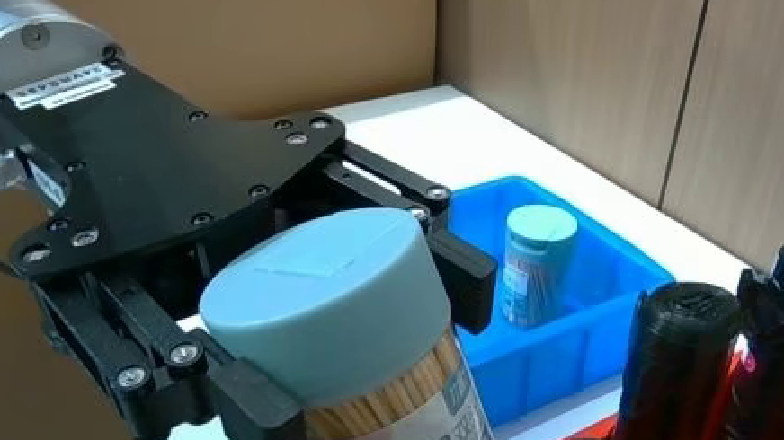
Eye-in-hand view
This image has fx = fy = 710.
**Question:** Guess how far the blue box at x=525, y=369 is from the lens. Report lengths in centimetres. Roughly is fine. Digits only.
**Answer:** 42

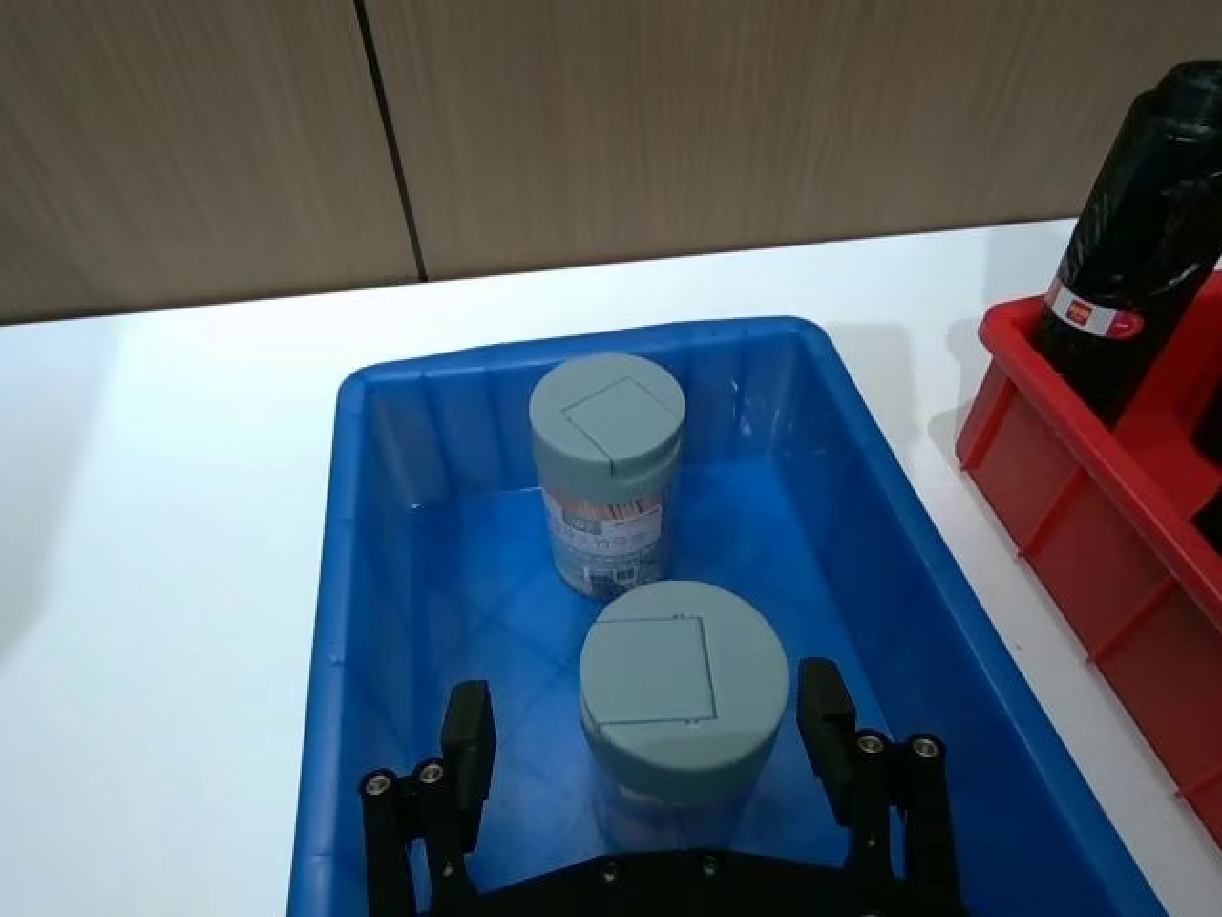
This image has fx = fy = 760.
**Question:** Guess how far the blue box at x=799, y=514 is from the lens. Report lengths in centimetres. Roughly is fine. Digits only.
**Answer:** 30

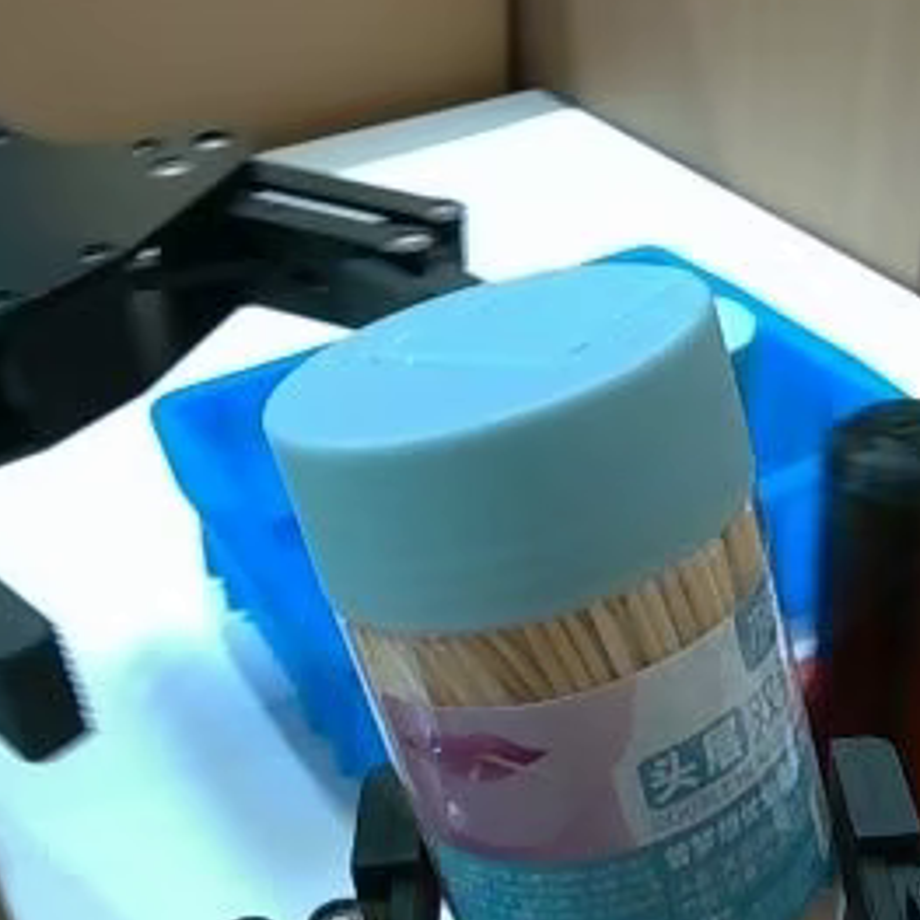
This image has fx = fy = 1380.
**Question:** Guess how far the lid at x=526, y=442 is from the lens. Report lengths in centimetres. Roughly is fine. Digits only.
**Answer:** 11

